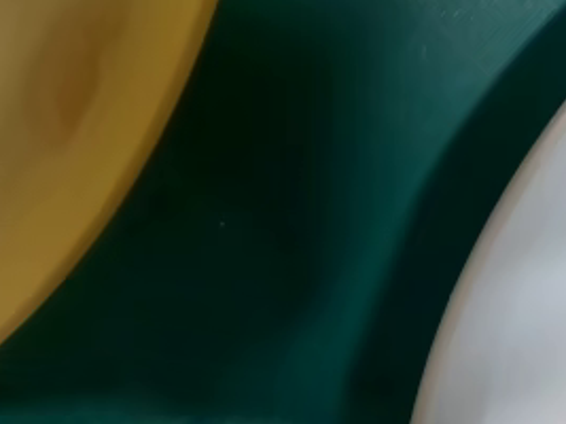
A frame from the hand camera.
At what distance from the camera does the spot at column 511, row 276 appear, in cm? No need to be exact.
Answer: 9 cm
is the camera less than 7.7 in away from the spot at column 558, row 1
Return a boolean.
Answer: true
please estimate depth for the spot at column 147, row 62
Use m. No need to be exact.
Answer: 0.09 m
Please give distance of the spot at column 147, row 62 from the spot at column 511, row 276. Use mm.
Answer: 55 mm
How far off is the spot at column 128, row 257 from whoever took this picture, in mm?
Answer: 99 mm
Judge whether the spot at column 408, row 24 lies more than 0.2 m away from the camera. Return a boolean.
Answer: false
